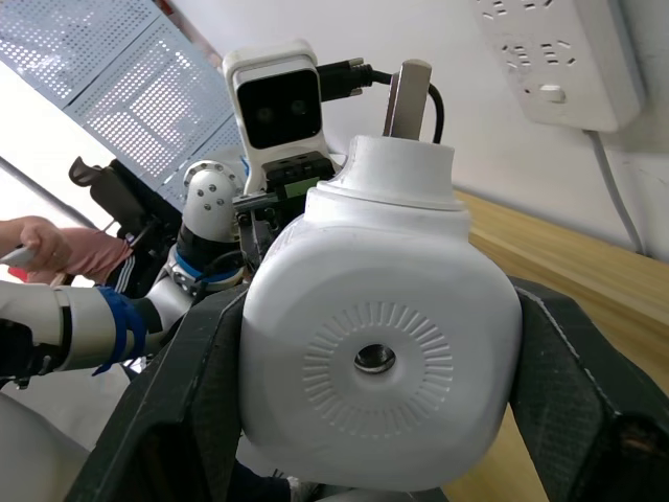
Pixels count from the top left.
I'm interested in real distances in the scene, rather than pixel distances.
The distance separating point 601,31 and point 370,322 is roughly 10.5 inches.
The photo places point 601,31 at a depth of 9.5 inches.
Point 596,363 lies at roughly 2.5 inches from the camera.
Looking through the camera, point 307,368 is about 3.2 inches away.
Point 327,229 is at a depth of 3.1 inches.
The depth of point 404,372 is 3.2 inches.
